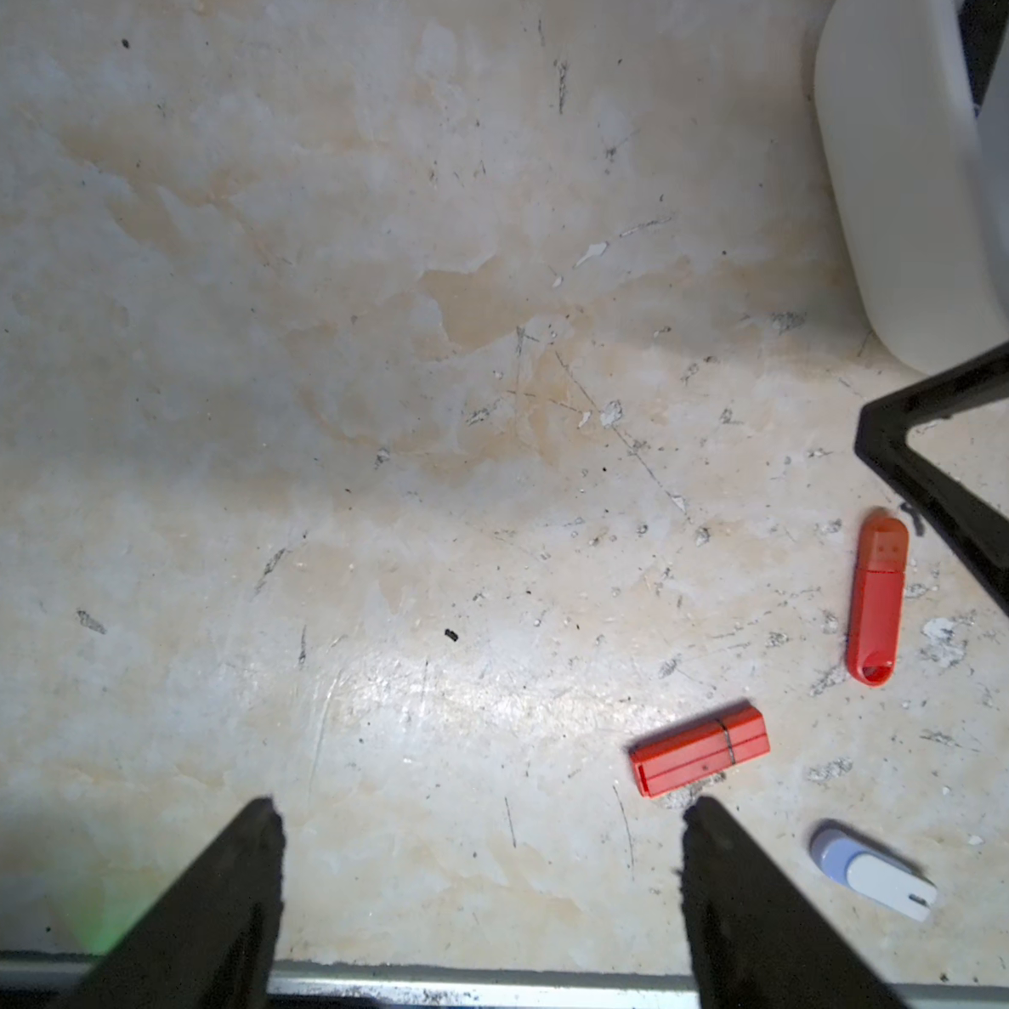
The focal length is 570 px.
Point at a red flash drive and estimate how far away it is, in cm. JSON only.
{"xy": [885, 539], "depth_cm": 22.6}
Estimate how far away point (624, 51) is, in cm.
20.5
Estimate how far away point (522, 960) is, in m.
0.23
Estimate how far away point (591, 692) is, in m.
0.23
